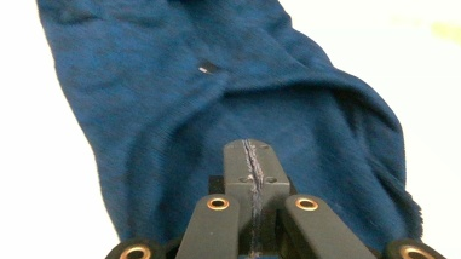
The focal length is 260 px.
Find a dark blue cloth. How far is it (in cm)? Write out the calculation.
Position in the image: (191, 75)
Endpoints: (80, 124), (398, 124)
Apparent size = 398 - 80 = 318 px
True size ~ 22.5 cm
Depth = focal length * true size / apparent size = 260 * 22.5 / 318 = 18.4 cm
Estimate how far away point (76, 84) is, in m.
0.180
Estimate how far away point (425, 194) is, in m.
0.186
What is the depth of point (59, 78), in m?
0.190
